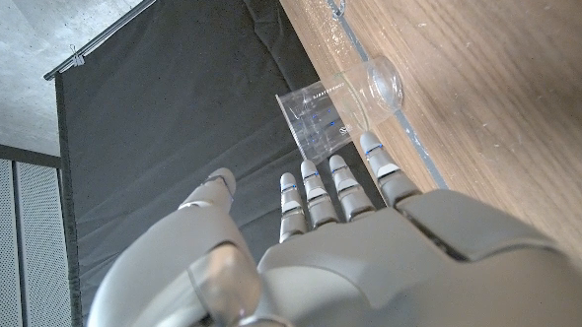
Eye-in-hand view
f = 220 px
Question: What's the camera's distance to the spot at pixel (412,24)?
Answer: Somewhere near 18.2 cm.

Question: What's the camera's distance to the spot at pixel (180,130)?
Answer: Somewhere near 66.4 cm.

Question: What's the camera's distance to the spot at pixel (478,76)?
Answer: Somewhere near 14.5 cm.

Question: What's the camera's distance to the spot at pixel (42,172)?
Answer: Somewhere near 123.8 cm.

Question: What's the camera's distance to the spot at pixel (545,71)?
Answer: Somewhere near 11.1 cm.

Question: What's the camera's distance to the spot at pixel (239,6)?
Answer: Somewhere near 74.7 cm.

